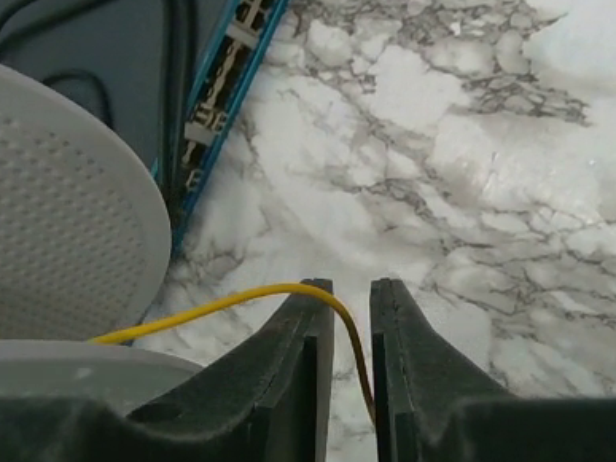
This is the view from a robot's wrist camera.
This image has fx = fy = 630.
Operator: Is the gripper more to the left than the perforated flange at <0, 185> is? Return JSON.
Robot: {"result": false}
